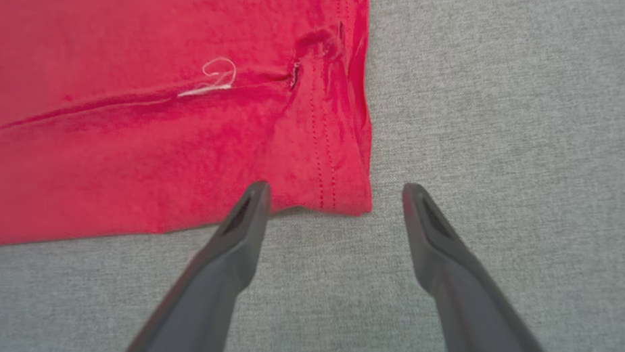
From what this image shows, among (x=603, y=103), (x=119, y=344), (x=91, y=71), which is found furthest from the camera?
(x=91, y=71)

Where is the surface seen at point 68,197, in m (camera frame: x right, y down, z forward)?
(-0.125, 0.011, 0.171)

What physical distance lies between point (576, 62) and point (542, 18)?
2.7 cm

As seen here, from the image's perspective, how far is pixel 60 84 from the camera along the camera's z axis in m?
0.186

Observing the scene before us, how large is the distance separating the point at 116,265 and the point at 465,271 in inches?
6.31

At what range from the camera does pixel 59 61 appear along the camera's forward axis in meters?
0.189

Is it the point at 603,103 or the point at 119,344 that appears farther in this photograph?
the point at 119,344

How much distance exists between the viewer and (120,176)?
0.548 ft

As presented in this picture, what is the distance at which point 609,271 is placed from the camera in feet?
0.423

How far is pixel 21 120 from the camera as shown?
18.4cm

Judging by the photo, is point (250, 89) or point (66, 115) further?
point (66, 115)

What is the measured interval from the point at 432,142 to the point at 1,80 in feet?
0.820

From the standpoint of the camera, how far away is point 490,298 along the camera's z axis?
0.214ft

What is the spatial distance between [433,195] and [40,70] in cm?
22.9

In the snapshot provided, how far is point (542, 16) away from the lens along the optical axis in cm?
15.1

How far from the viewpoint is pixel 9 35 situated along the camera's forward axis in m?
0.202

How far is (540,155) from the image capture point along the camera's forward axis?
0.458 ft

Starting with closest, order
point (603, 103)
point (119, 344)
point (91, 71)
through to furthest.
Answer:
point (603, 103), point (119, 344), point (91, 71)

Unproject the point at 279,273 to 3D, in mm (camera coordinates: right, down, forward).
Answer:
(-15, 44, 151)

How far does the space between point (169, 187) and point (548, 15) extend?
202 mm

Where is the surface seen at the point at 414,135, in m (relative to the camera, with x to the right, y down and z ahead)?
(0.047, -0.018, 0.149)

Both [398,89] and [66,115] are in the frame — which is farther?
[66,115]

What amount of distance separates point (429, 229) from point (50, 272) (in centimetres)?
18.8
